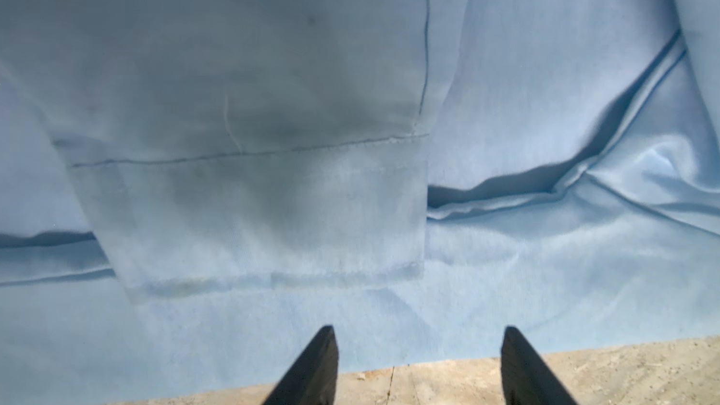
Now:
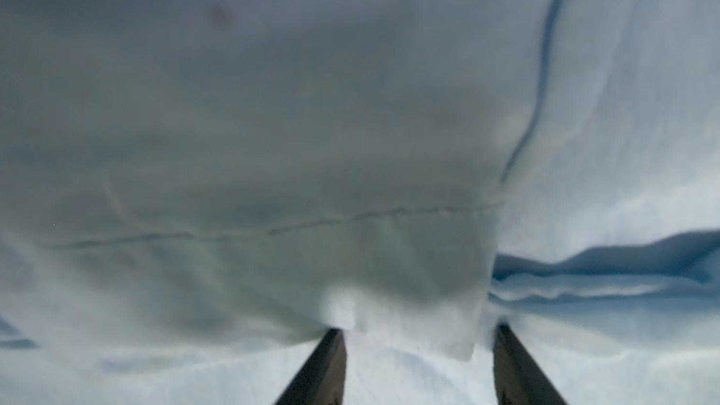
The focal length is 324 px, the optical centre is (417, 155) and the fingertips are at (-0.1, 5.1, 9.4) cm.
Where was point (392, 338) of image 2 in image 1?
[363, 267]
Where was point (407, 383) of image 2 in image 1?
[376, 308]
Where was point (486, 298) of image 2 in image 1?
[426, 219]
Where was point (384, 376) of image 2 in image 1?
[359, 304]
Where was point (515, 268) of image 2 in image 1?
[443, 199]
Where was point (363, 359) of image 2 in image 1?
[342, 291]
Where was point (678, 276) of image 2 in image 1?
[540, 192]
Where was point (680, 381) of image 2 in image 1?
[556, 271]
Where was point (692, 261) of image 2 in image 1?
[552, 185]
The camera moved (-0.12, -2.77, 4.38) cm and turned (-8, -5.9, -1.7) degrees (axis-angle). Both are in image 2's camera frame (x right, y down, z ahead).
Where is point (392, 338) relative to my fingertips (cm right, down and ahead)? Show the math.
Match in image 1: (363, 267)
Lens distortion: small
With the camera's turn undone = (363, 267) rotated by (8, 5.9, 1.7) degrees = (396, 216)
Disparity in y = 216 - 338 = -122 px
Pixels from centre = 216 - 155 = 61 px
Depth = (focal length * move down - pixels from centre * move ahead) / disparity = (324 * (-2.77) - 61 * 4.38) / (-122) = (-897.48 - 267.18) / (-122) = -1164.66 / (-122) = 9.5 cm
Right of the camera: about -0.7 cm
Down from the camera: about 5.0 cm
From the fingertips = (right, down, depth) - fingertips = (-0.7, 5.0, 9.5) - (-0.1, 5.1, 9.4) = (-0.6, -0.1, 0.1) cm
Would closing now pinch that exact spot? yes
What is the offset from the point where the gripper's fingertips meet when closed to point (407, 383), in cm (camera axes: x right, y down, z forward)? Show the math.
Match in image 1: (376, 308)
Lens distortion: small
With the camera's turn undone = (376, 308) rotated by (8, 5.9, 1.7) degrees = (407, 254)
Disparity in y = 254 - 383 = -129 px
Pixels from centre = 254 - 155 = 99 px
Depth = (focal length * move down - pixels from centre * move ahead) / disparity = (324 * (-2.77) - 99 * 4.38) / (-129) = (-897.48 - 433.62) / (-129) = -1331.1 / (-129) = 10.3 cm
Right of the camera: about -0.3 cm
Down from the camera: about 6.8 cm
From the fingertips = (right, down, depth) - fingertips = (-0.3, 6.8, 10.3) - (-0.1, 5.1, 9.4) = (-0.2, 1.7, 0.9) cm
Would closing now pinch that exact spot? no
